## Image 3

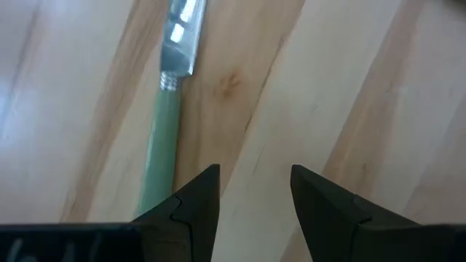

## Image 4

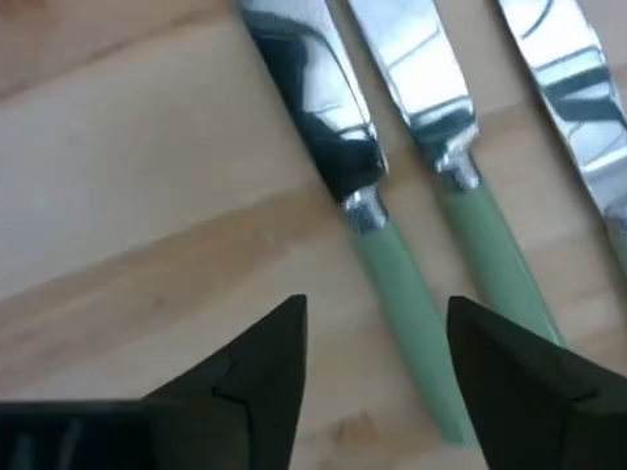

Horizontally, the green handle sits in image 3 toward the left.
